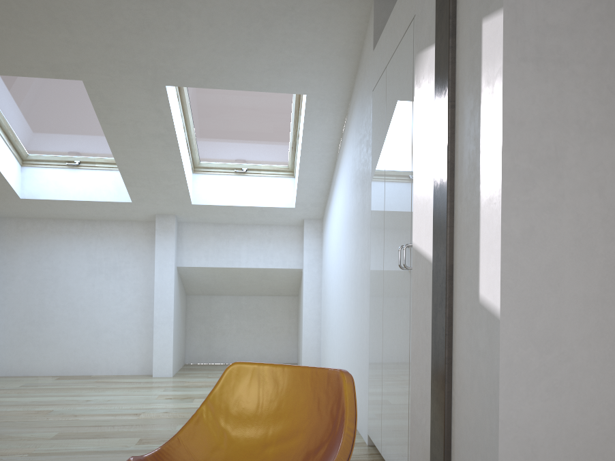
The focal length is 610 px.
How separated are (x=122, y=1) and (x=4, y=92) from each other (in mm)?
1998

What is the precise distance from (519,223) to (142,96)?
4097mm

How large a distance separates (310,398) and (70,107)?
4.36 meters

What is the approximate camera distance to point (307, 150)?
551cm

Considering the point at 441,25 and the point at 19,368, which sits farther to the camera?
the point at 19,368

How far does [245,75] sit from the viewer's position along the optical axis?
4.63 metres

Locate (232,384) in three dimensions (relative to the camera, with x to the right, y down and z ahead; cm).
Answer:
(-28, 58, 228)

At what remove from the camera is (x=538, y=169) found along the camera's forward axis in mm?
1286

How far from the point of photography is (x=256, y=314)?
7.57 metres

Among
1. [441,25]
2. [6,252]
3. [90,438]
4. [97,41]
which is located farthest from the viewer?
[6,252]

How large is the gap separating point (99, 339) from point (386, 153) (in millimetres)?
4486

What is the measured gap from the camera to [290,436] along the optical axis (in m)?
2.16

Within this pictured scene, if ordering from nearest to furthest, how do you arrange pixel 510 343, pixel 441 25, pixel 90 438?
pixel 510 343
pixel 441 25
pixel 90 438

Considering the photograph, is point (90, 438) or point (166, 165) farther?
point (166, 165)

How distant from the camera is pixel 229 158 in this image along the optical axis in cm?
633

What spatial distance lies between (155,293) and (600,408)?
18.8 ft

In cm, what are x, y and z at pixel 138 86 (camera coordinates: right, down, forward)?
(-126, -107, 475)

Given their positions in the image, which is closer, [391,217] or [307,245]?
[391,217]

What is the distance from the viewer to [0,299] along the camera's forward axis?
6.58 metres

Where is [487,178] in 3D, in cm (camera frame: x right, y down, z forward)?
(41, -12, 137)

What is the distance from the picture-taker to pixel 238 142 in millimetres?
6084

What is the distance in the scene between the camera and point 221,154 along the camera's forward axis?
628 cm

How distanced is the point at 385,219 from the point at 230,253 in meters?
3.68
